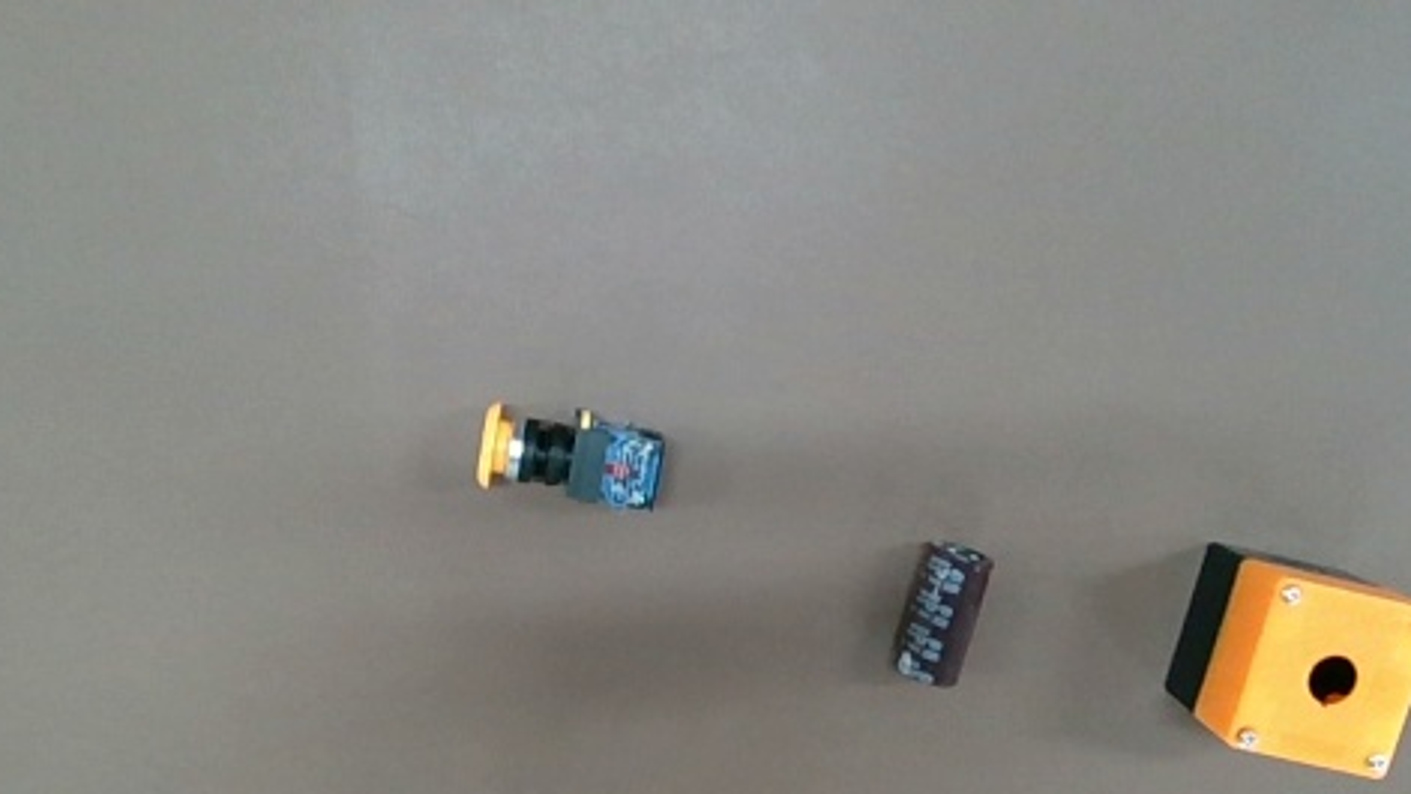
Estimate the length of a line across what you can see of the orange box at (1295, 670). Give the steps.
Real size ≈ 8.4 cm
Edge pixels: (1268, 754), (1329, 569)
Apparent size = √((1329 - 1268)² + (754 - 569)²) = 195 px
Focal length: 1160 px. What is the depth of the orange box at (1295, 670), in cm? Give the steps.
Depth = focal length × real size / apparent size = 1160 × 8.4 / 195 = 50.0 cm
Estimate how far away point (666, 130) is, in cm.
51.5
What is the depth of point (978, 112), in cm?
51.2
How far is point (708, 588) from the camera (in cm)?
54.8
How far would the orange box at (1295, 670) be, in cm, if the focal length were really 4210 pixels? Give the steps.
Depth = focal length × real size / apparent size = 4210 × 8.4 / 195 = 181.4 cm
